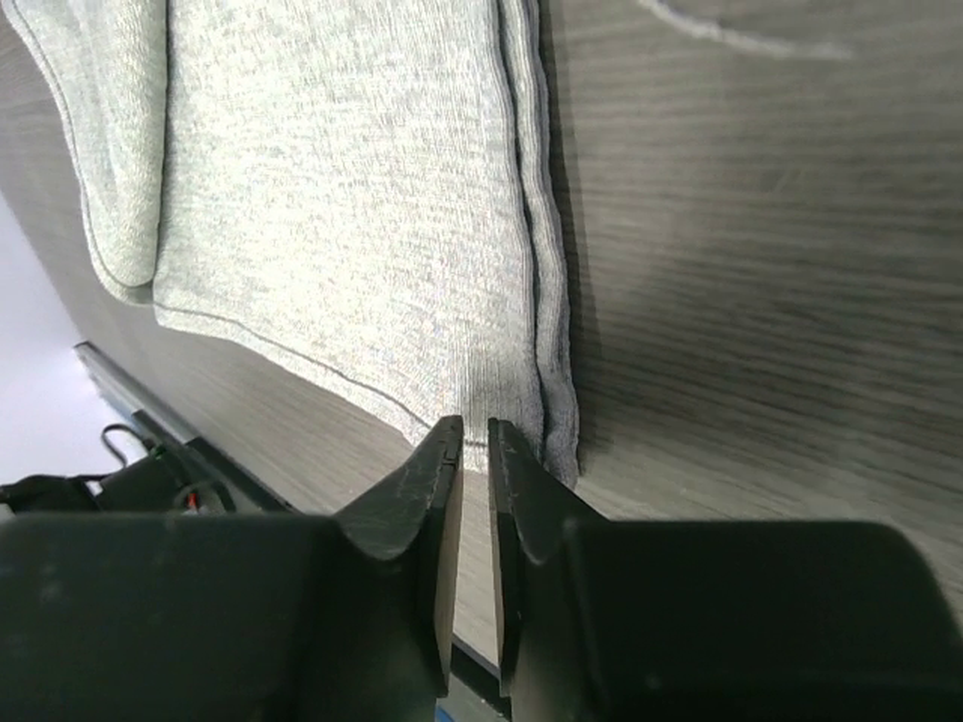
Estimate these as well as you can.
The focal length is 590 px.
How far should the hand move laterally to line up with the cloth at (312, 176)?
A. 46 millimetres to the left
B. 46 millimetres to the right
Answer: A.
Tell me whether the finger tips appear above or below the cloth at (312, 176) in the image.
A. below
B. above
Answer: A.
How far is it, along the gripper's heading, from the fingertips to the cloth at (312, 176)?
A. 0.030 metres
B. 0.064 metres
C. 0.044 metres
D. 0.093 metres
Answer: B.
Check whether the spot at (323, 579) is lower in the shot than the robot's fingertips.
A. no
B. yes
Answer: B.
